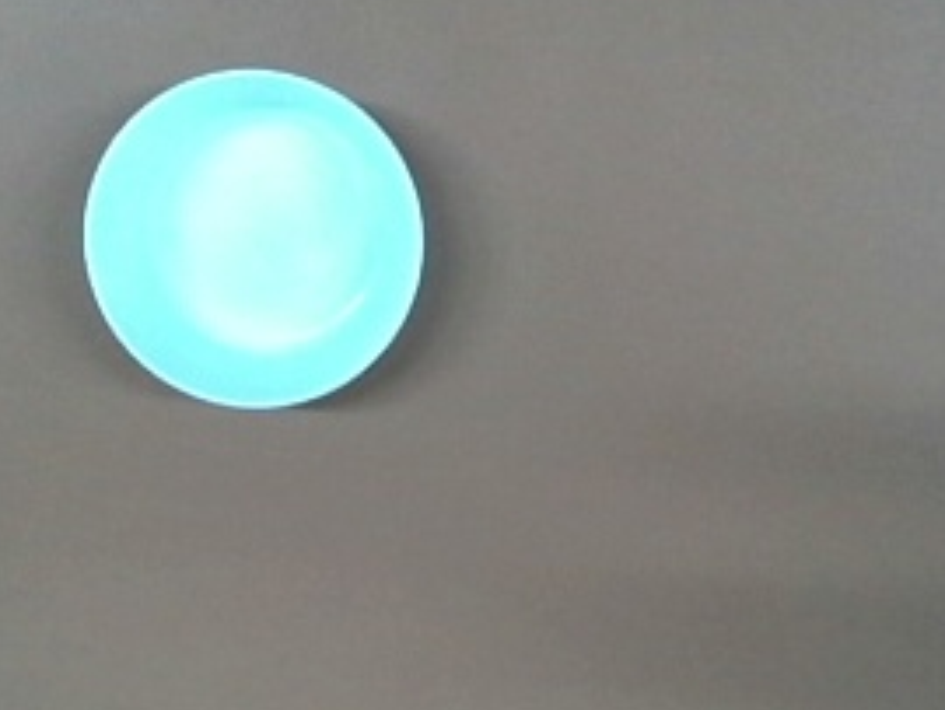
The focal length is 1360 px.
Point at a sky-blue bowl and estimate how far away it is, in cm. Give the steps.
Position in the image: (253, 239)
Endpoints: (82, 241), (425, 241)
Span in the image = 425 - 82 = 343 px
True span ~ 12.4 cm
Depth = focal length * true span / span in the image = 1360 * 12.4 / 343 = 49.2 cm
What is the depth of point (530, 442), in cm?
52.8
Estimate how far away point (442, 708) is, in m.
0.547
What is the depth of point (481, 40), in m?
0.505
